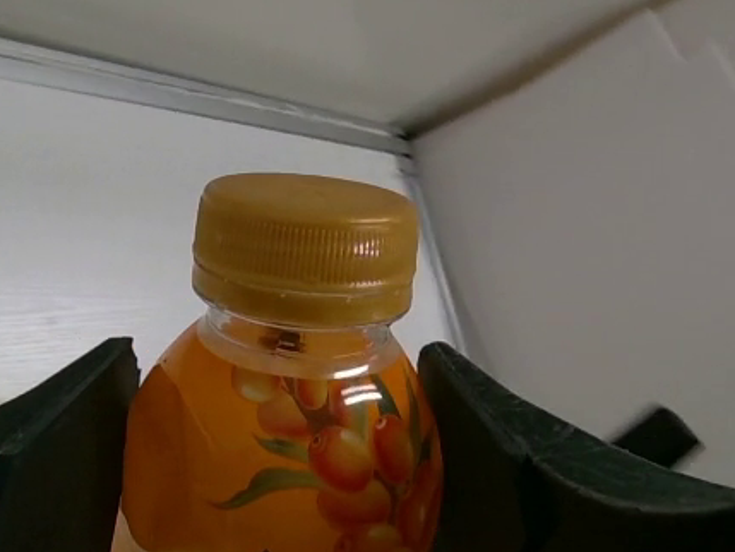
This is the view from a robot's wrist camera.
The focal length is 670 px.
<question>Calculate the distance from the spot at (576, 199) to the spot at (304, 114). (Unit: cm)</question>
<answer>It comes to 35.5 centimeters.</answer>
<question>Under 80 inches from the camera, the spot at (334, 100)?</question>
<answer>Yes.</answer>
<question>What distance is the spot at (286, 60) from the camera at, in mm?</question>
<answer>722 millimeters.</answer>
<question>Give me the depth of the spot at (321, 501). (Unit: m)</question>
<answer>That's 0.109 meters.</answer>
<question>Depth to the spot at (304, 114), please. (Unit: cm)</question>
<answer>Close to 80.8 centimeters.</answer>
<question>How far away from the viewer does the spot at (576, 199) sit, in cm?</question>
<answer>Roughly 86.1 centimeters.</answer>
